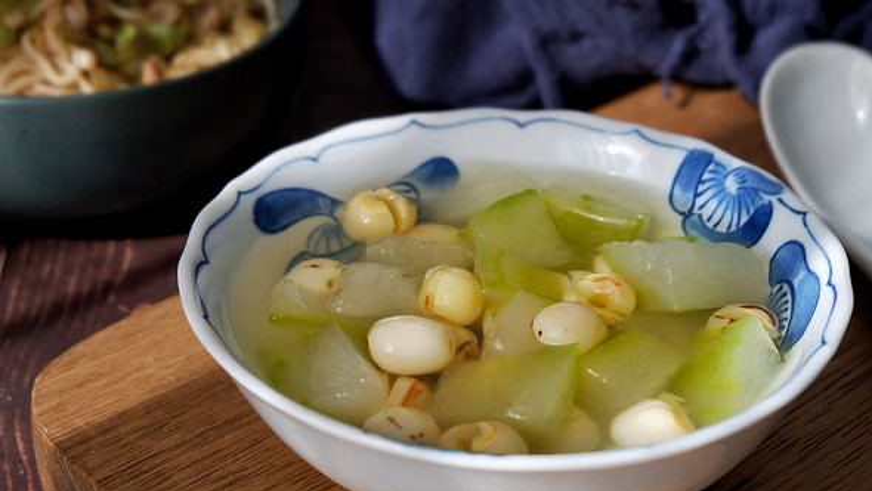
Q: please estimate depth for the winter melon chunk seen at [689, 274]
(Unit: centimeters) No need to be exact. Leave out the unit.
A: 39
